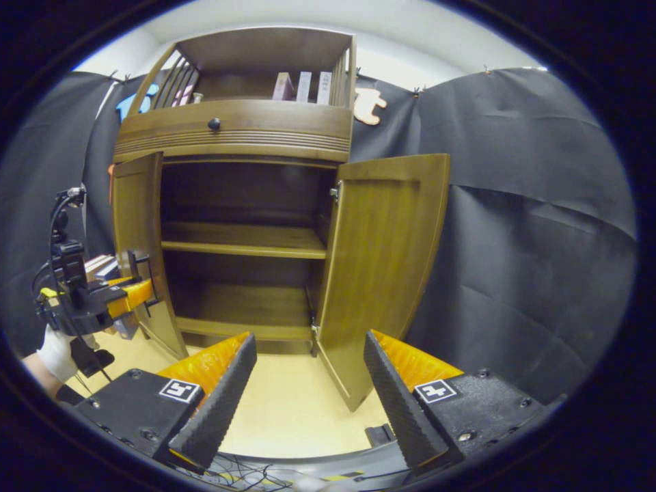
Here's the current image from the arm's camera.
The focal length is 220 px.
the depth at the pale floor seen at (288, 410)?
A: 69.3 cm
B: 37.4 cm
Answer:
B
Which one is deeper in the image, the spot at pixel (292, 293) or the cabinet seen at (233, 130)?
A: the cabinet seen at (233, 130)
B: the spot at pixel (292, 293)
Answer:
B
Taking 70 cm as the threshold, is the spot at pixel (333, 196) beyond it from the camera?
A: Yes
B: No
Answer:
B
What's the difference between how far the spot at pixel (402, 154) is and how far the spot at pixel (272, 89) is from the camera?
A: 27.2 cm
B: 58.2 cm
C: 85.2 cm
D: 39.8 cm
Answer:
D
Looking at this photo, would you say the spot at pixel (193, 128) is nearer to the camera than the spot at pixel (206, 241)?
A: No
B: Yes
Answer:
B
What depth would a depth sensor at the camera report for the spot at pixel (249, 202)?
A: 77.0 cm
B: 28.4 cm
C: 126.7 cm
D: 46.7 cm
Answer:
A
